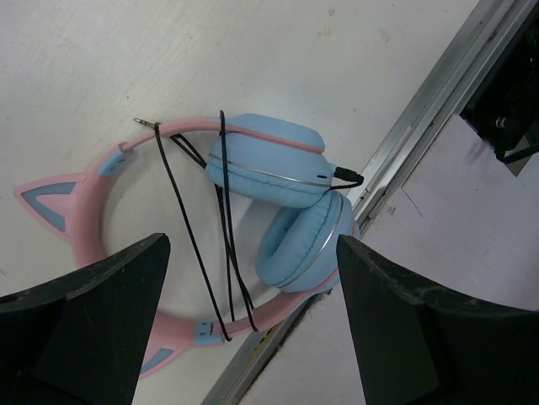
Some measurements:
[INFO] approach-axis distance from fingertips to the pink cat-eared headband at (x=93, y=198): 0.070 metres.
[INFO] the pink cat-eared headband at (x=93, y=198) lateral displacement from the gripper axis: Left by 0.116 metres.
